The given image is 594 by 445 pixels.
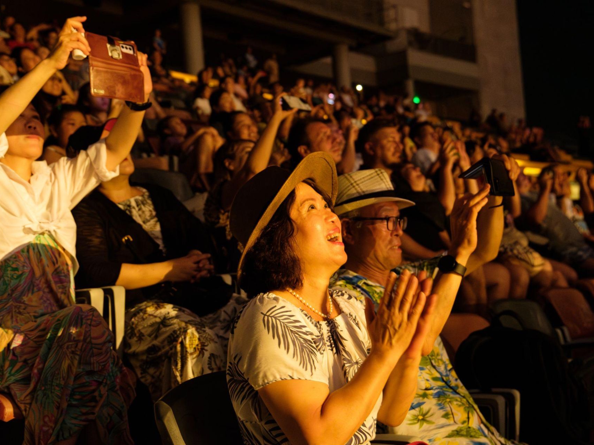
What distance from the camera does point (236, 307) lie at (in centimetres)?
219

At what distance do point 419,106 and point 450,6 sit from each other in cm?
710

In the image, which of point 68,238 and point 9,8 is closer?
point 68,238

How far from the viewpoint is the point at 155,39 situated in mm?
9512

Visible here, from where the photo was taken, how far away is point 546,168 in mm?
4840

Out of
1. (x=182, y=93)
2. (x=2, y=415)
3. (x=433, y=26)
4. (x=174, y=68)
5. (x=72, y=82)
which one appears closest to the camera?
(x=2, y=415)

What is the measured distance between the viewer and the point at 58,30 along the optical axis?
8.25m

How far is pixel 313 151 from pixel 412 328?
2.05 meters

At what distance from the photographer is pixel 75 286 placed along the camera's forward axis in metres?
2.24

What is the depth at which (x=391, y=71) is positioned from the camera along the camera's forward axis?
17369 mm

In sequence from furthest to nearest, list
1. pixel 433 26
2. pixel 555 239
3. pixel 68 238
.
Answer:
pixel 433 26, pixel 555 239, pixel 68 238

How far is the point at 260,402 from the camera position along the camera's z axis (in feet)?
3.92

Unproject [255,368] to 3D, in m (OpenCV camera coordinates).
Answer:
(-0.08, 0.28, 1.15)

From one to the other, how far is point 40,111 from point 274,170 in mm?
1136

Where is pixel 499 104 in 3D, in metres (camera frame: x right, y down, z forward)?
(6.33, -3.69, 18.58)

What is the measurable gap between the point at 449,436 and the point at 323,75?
1615 cm

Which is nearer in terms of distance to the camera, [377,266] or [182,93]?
[377,266]

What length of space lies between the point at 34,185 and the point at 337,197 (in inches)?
41.1

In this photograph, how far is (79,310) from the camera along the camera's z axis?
1.73 meters

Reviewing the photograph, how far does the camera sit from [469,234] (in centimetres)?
177

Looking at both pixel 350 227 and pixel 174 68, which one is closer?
pixel 350 227

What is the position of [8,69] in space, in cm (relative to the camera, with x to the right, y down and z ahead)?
(-217, -115, 449)

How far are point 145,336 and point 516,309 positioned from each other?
1.73 metres
